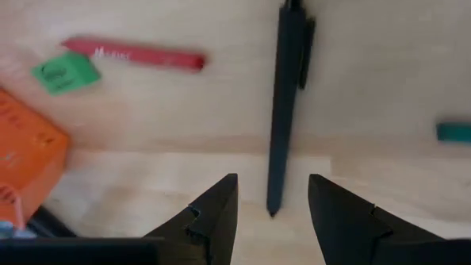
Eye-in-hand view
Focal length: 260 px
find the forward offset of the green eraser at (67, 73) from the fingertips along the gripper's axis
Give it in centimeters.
6.4
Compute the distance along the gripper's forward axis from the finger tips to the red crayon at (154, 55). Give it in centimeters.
3.7
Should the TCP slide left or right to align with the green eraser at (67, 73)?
left
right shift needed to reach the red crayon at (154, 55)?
No
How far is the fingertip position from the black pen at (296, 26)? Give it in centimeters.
6.2
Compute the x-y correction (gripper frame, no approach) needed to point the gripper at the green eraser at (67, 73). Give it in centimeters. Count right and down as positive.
(-12.3, -3.9)
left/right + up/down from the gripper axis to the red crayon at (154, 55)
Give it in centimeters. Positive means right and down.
(-5.8, -5.0)
